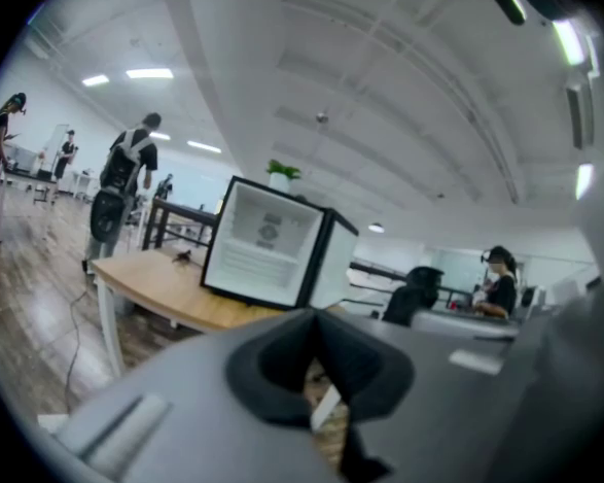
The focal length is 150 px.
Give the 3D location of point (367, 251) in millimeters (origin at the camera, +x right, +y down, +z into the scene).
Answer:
(2548, 421, 5702)

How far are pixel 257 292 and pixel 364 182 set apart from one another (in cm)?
467.4

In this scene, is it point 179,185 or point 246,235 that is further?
point 179,185

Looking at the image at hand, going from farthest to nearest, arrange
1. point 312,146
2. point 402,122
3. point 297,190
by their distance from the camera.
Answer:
point 297,190 → point 312,146 → point 402,122

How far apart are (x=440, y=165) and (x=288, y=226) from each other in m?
3.81

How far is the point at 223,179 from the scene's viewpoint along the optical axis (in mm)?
3986

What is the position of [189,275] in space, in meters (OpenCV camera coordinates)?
(-0.535, 0.167, 0.656)

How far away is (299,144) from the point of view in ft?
11.61

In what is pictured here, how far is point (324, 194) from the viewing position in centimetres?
520.5

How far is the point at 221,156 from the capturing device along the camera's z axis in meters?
3.85

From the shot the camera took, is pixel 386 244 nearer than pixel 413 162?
No

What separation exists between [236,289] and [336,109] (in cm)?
318.0

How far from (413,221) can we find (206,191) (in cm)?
693.4

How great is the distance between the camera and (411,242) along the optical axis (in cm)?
547.7

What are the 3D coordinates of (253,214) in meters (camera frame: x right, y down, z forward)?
(-0.246, -0.134, 0.763)

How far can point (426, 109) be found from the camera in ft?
5.16

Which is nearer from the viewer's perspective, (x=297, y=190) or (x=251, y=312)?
(x=251, y=312)

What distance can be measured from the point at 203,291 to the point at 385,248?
246.25 inches

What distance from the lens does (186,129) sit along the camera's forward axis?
2995 mm

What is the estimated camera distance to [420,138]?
2121 millimetres

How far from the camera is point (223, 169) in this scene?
3.95 meters

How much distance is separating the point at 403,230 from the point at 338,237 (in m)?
5.90

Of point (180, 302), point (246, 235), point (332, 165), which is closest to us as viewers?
point (180, 302)
